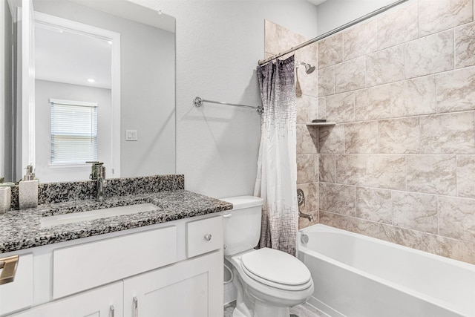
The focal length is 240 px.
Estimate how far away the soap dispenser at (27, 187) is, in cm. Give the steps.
Edge pixels: (28, 165), (28, 208)
True size ≈ 20.4 cm
Size in the image = 208 - 165 = 43 px
Depth = focal length × true size / size in the image = 240 × 20.4 / 43 = 113.9 cm
